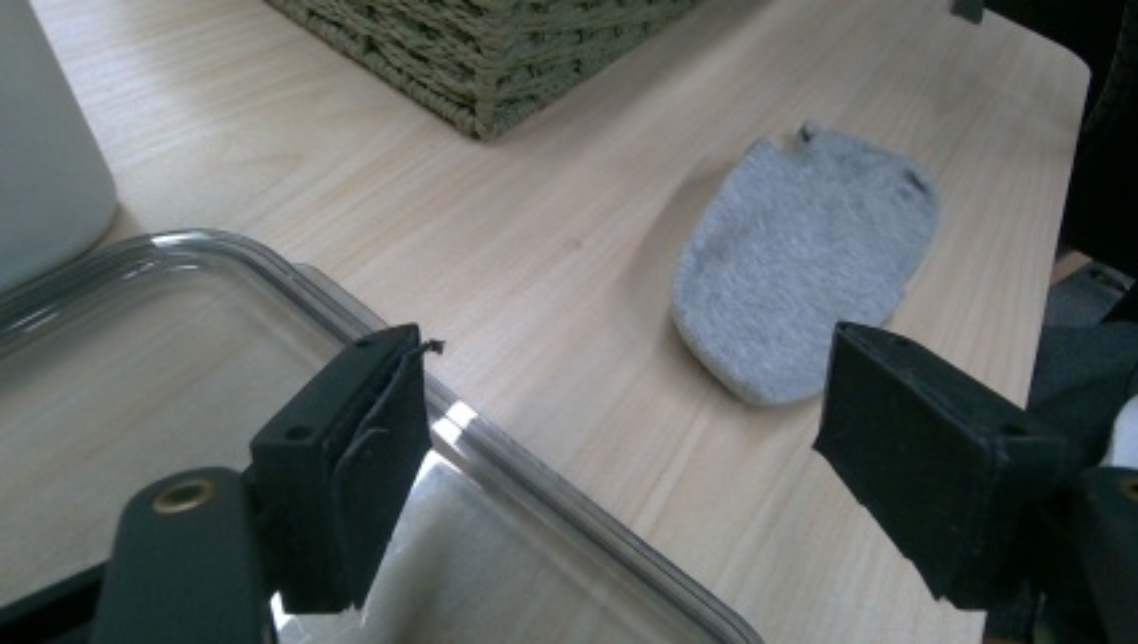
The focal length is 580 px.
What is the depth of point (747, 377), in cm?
16.6
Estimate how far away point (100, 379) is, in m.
0.135
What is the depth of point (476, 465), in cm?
14.2
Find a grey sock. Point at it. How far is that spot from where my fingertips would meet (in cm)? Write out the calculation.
Where the fingertips would meet: at (619, 360), depth ≈ 11.4 cm
Grey sock: at (803, 250), depth ≈ 21.3 cm
Ahead = object depth - fingertip depth = 21.3 - 11.4 = 9.9 cm
Right of the fingertips ≈ 7.6 cm
Down from the fingertips ≈ -3.4 cm
Total distance = √(ahead² + right² + down²) = √(9.9² + 7.6² + (-3.4)²) = 12.9 cm
